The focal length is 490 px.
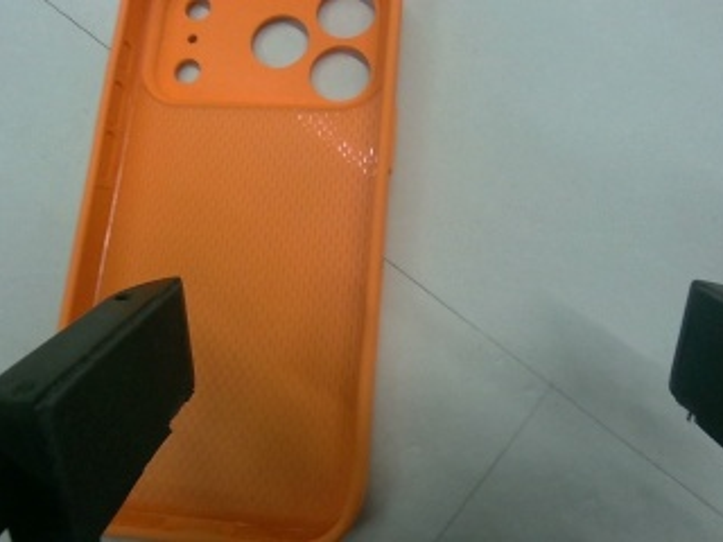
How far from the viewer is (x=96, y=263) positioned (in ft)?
0.434

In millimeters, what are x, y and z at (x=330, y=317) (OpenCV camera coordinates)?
(-7, 12, 123)

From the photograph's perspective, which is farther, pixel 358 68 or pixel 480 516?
pixel 358 68

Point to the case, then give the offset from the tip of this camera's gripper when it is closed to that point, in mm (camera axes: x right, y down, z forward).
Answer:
(245,260), offset (-44, -9, 17)

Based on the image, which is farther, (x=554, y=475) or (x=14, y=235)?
(x=14, y=235)

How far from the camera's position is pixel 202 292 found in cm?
12.8

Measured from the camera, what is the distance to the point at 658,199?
0.121 metres

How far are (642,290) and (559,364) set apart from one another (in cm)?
2.8

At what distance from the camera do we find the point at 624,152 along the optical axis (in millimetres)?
125

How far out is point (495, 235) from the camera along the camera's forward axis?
0.407ft

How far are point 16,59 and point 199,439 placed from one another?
0.126 meters

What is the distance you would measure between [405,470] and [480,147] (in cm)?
8.4

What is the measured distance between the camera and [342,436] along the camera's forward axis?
11.7 cm

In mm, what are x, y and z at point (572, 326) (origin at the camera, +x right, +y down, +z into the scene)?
(52, 13, 117)

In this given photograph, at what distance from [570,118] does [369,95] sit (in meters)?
0.054

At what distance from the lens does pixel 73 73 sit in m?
0.148

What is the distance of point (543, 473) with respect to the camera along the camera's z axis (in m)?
0.111
